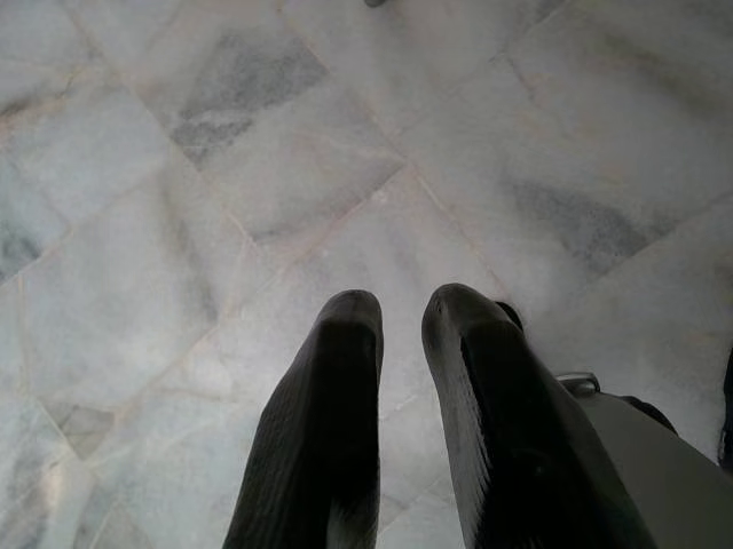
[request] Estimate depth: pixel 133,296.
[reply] 75.5 cm
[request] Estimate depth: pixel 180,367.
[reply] 73.5 cm
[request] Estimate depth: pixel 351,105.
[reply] 68.8 cm
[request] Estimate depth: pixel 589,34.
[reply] 62.9 cm
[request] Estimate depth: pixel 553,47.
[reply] 63.7 cm
